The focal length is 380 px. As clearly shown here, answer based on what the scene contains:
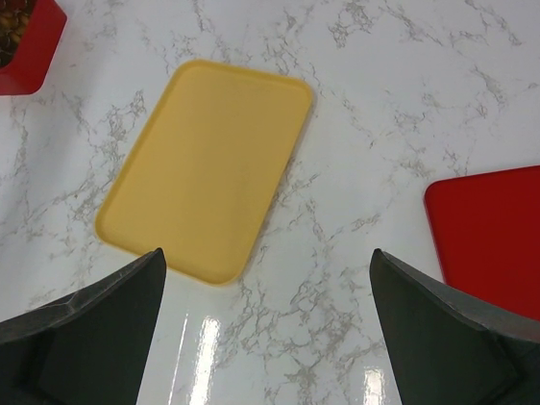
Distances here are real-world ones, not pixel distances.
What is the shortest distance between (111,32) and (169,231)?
398 mm

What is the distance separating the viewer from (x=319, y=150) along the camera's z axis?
49.8cm

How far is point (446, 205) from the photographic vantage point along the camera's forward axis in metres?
0.44

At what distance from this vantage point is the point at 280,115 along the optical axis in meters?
0.53

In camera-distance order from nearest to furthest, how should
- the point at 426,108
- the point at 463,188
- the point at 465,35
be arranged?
1. the point at 463,188
2. the point at 426,108
3. the point at 465,35

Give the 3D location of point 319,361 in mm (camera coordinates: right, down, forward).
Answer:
(54, 172, 402)

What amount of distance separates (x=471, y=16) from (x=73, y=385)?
25.47 inches

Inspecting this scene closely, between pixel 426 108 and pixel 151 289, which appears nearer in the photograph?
pixel 151 289

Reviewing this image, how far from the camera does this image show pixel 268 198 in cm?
48.1

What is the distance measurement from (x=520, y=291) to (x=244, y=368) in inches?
12.09

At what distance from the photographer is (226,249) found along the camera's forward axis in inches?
18.29

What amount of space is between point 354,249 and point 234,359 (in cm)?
18.5

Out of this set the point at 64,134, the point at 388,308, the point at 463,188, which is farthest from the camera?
the point at 64,134

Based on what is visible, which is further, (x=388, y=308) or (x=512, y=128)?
(x=512, y=128)

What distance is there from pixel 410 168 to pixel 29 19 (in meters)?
0.68

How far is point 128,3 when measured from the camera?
0.67m

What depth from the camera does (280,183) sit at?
48.9 centimetres

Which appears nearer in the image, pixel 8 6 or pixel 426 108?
pixel 426 108

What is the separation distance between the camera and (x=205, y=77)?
57.3 cm

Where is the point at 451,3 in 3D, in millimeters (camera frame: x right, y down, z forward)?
(269, -295, 556)

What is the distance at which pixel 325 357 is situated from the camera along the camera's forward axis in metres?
0.40

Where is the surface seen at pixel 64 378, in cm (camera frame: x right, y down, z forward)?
(-4.3, 3.7, 7.8)
